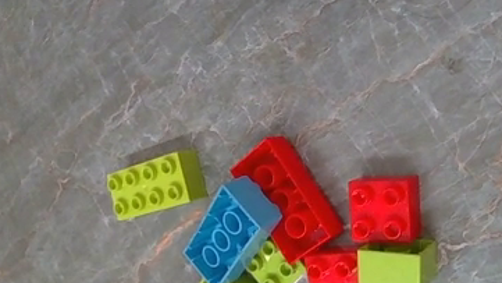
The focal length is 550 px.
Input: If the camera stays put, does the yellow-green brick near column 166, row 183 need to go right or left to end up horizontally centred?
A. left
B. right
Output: B.
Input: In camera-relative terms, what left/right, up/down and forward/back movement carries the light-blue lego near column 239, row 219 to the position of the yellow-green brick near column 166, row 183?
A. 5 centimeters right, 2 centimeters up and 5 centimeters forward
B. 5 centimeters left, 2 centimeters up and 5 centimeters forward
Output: B.
